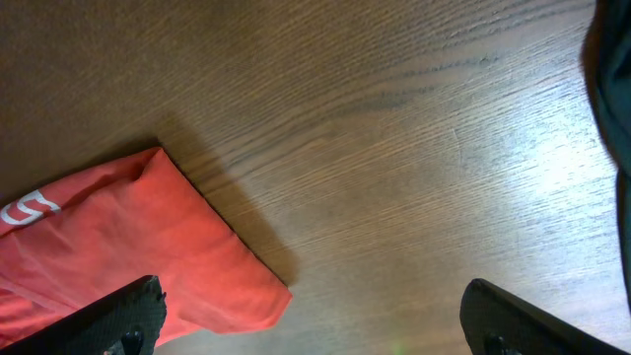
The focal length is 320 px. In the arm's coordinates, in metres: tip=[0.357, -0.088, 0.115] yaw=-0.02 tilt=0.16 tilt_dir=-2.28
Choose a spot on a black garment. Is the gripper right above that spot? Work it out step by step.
Black garment: at (612, 95)
Going straight down, the gripper lands at: (334, 126)
Offset right in the picture ≈ 0.147 m
Offset up in the picture ≈ 0.027 m
Picture right, in the arm's axes = (cos(yaw), sin(yaw)) = (cos(-0.02), sin(-0.02)) = (1.000, -0.020)
Picture up, in the arm's axes = (-sin(yaw), cos(yaw)) = (0.020, 1.000)
Move = offset right × picture right + offset up × picture up = 0.147 × (1.000, -0.020) + 0.027 × (0.020, 1.000) = (0.148, 0.024) m
New position = tip + move = (0.357, -0.088) + (0.148, 0.024) = (0.505, -0.064) m
Length of the move = √(0.148² + 0.024²) = 0.150 m
Lined up (within 0.02 m)? 0.150 ≥ 0.02, so no
